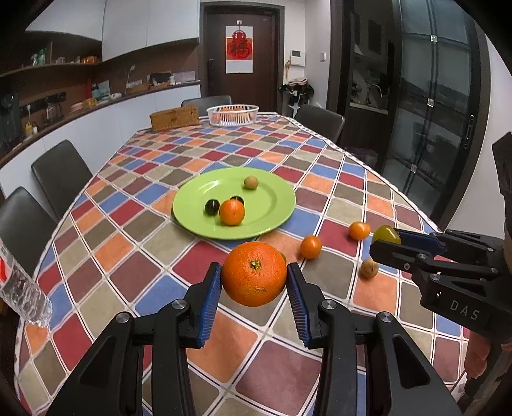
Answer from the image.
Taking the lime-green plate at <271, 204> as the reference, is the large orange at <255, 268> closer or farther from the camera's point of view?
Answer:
closer
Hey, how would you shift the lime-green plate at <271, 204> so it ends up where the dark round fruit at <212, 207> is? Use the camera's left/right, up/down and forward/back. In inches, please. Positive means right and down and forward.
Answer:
(-3.9, +0.3, -1.3)
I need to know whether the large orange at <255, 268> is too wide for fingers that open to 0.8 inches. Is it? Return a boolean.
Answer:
True
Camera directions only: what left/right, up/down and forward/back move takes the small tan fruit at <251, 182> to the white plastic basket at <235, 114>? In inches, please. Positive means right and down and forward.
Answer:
(-3.1, -16.0, +17.2)
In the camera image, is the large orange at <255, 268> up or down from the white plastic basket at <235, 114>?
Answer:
down
